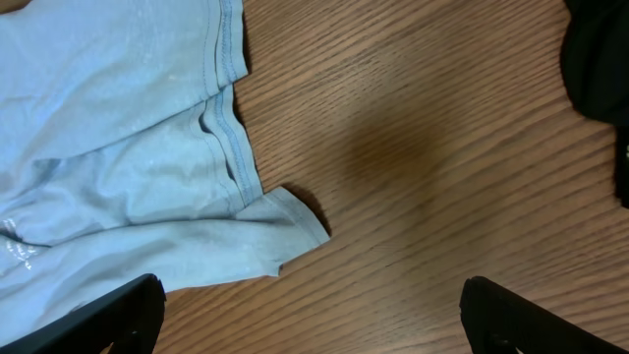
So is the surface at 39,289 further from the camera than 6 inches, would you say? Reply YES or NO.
YES
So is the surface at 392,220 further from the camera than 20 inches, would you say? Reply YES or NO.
NO
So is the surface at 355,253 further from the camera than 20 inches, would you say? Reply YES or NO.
NO
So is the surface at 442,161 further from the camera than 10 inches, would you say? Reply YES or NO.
NO
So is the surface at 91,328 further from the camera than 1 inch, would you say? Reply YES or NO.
YES
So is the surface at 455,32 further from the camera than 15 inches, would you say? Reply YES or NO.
NO
